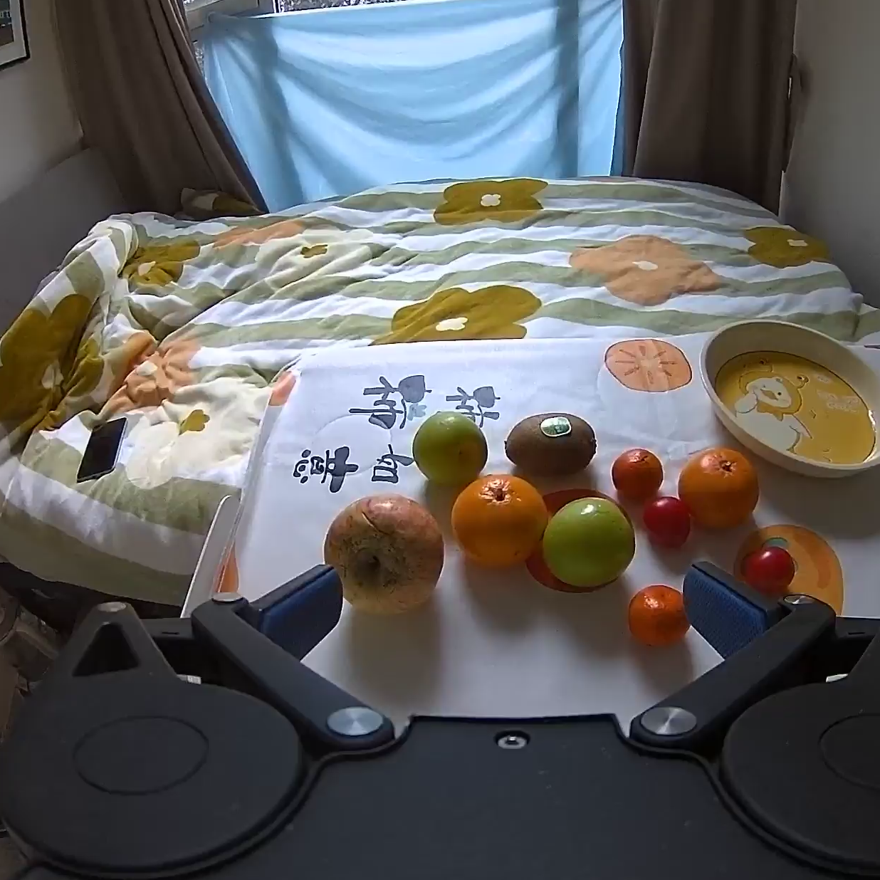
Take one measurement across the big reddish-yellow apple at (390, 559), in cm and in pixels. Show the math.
Actual size ≈ 7.1 cm
Edges: (358, 499), (416, 608)
Apparent size = √((416 - 358)² + (608 - 499)²) = 123 px
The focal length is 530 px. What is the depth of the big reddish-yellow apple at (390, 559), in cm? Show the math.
Distance = focal length · actual size / apparent size = 530 · 7.1 / 123 = 30.6 cm
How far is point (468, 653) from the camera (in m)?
0.301
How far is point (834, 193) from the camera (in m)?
1.112
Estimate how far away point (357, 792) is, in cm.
5.0
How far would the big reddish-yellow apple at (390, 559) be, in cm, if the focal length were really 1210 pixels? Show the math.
Distance = focal length · actual size / apparent size = 1210 · 7.1 / 123 = 69.8 cm
